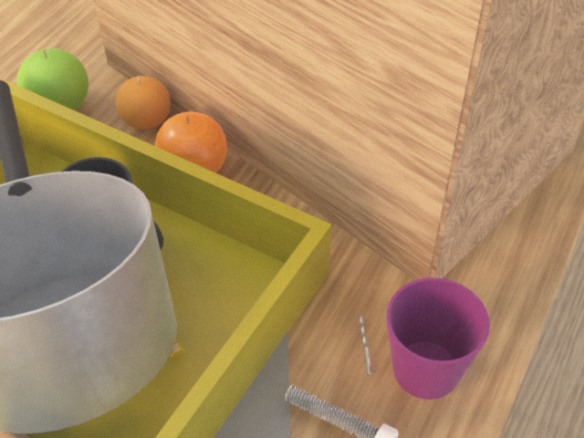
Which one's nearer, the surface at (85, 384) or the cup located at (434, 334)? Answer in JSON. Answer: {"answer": "surface at (85, 384)"}
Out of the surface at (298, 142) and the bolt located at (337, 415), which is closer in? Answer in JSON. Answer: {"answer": "bolt located at (337, 415)"}
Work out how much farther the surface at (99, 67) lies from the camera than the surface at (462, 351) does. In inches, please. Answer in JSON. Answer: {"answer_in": 11}
